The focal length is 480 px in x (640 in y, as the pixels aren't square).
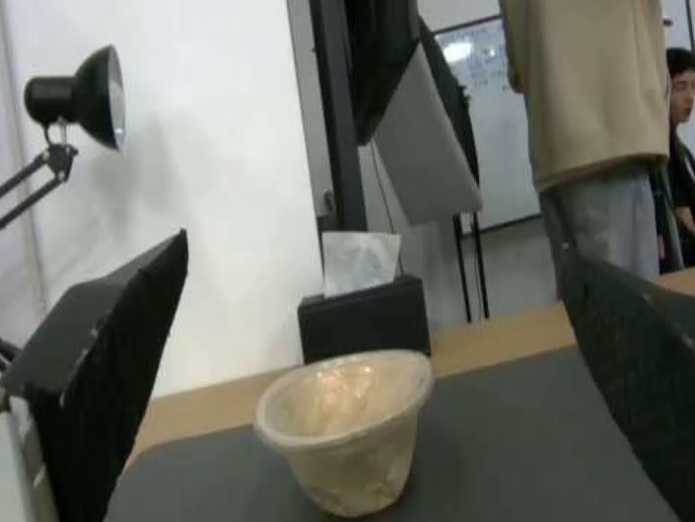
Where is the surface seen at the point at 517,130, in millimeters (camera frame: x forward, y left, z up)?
(2886, -1011, 584)

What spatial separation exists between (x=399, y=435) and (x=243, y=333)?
23.66 inches

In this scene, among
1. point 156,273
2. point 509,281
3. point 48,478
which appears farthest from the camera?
point 509,281

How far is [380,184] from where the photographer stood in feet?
9.443

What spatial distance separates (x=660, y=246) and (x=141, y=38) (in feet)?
4.658

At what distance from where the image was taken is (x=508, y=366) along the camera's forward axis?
0.637 metres

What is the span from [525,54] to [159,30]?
40.74 inches

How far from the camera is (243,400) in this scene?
76.1cm

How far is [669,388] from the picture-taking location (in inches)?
3.71

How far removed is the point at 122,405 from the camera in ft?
0.335

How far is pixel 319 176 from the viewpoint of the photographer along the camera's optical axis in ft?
10.297

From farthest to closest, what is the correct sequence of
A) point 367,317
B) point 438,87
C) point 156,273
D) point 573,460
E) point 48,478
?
1. point 438,87
2. point 367,317
3. point 573,460
4. point 156,273
5. point 48,478

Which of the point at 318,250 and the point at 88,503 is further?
the point at 318,250

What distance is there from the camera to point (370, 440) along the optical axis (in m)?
0.326

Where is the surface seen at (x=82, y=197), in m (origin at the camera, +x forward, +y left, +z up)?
(0.892, 0.506, 0.090)

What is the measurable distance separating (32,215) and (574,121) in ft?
4.193

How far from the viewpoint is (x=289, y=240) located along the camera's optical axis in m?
0.909

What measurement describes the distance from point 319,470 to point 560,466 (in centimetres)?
20.7

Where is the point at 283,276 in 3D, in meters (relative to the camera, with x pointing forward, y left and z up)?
(0.908, 0.123, -0.022)

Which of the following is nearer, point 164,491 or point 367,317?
point 164,491

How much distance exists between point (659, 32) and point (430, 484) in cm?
125.1

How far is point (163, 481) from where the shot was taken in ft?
1.691
